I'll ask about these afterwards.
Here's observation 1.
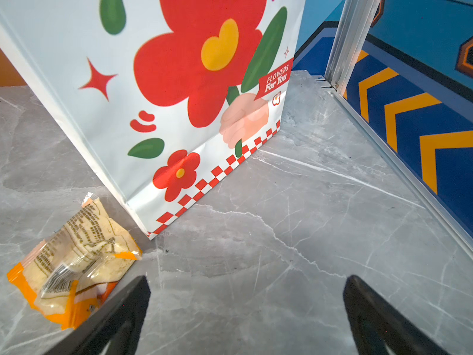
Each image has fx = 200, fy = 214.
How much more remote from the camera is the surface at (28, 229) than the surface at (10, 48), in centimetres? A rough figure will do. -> 12
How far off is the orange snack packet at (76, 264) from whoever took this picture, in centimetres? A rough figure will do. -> 14
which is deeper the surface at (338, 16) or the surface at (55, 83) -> surface at (338, 16)
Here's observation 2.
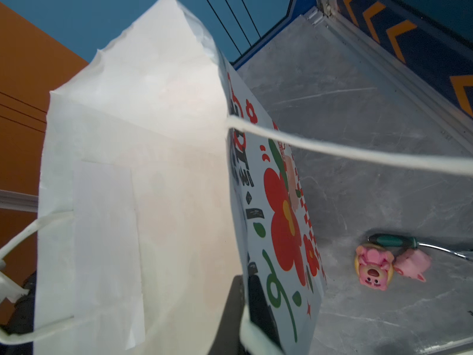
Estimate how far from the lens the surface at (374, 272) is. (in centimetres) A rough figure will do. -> 29
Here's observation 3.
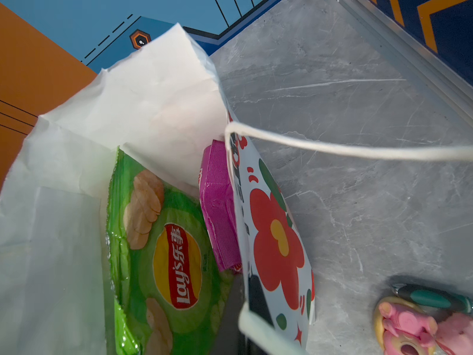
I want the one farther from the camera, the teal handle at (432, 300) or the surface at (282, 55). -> surface at (282, 55)
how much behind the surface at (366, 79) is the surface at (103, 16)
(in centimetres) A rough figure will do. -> 9
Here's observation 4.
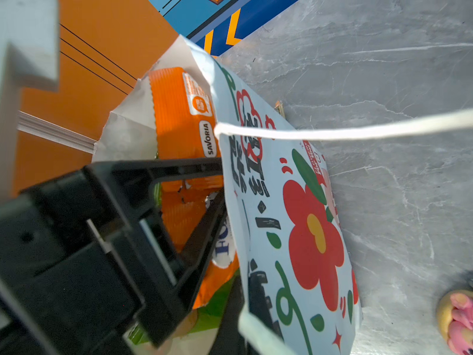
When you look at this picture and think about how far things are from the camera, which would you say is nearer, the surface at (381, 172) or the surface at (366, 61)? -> surface at (381, 172)
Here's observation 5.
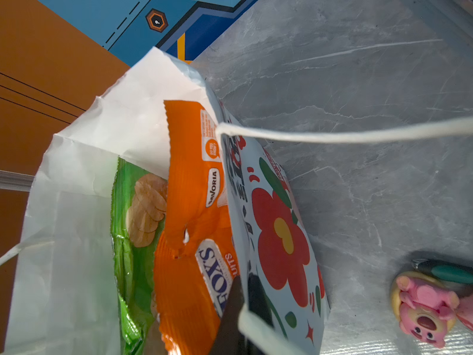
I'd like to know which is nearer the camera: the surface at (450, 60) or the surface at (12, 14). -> surface at (450, 60)
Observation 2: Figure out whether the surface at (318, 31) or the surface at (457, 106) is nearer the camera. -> surface at (457, 106)
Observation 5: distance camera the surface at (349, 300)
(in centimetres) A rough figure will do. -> 26
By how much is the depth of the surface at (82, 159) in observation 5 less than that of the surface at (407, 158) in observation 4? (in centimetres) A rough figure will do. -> 8
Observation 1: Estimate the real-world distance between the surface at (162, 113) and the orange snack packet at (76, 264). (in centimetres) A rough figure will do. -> 11
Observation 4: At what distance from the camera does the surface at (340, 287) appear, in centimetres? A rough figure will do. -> 18
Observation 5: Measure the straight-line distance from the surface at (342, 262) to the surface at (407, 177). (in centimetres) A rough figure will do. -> 13
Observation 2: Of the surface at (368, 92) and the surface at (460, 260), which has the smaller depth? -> surface at (460, 260)
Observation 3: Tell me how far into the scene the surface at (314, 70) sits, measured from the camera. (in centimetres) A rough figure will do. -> 37
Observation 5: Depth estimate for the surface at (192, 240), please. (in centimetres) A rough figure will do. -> 11
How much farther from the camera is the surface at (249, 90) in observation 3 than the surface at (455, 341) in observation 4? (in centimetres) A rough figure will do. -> 23
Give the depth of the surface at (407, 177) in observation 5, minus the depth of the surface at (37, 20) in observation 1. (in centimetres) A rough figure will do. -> 17
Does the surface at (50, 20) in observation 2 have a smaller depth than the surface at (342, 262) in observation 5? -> No
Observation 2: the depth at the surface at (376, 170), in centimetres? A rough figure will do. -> 35
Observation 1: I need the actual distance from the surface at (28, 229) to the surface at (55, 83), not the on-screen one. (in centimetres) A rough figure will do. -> 18
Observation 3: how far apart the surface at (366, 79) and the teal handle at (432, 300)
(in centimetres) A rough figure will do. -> 30
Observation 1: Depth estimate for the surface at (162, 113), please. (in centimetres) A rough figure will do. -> 13
